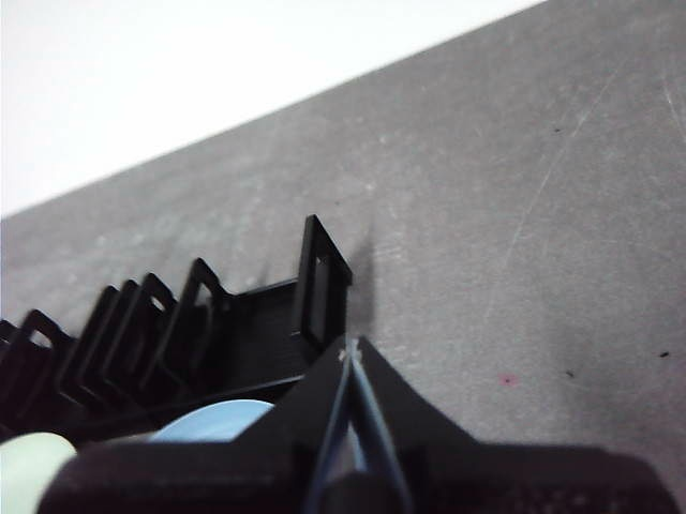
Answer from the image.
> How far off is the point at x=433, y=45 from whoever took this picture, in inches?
26.9 in.
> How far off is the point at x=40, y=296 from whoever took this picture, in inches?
25.4 in.
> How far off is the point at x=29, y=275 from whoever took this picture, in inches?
27.5 in.
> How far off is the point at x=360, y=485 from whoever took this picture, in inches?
2.9 in.
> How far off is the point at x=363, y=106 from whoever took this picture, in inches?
25.4 in.
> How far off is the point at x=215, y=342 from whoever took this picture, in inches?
16.7 in.
